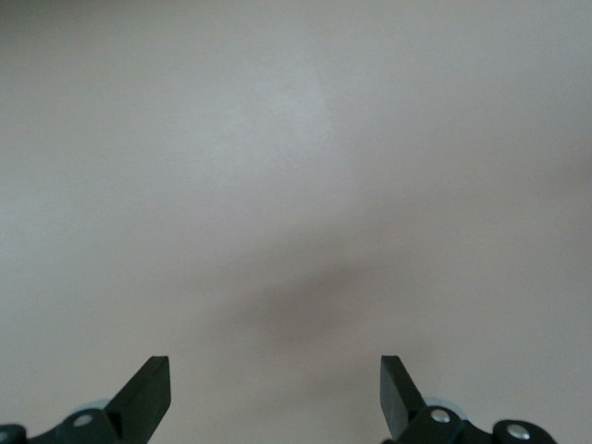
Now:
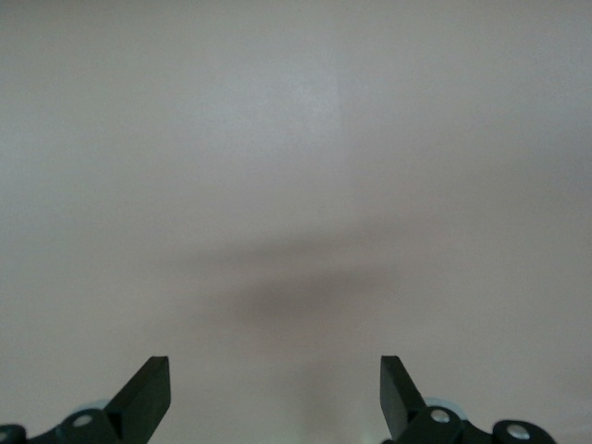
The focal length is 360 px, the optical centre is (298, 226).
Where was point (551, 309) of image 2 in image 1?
out of view
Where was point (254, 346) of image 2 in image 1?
[287, 396]
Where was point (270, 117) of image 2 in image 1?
[250, 134]
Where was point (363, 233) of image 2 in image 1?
[385, 243]
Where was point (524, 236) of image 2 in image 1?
[572, 207]
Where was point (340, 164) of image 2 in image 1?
[342, 170]
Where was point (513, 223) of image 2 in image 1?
[555, 195]
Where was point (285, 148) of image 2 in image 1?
[275, 166]
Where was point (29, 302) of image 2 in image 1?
[24, 398]
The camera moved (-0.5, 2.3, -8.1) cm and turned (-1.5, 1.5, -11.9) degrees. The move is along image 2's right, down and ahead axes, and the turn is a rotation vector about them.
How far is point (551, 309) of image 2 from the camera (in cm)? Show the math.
Match in image 1: out of view, so can't triangulate
Depth ≈ 62.2 cm
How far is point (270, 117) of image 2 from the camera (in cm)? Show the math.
Match in image 1: (250, 134)
Lens distortion: small
Without the rotation = (250, 134) rotated by (1.5, -1.5, 11.9) degrees = (261, 115)
Parallax in x = 261 - 270 = -9 px, too small to triangulate
Depth ≈ 55.7 cm
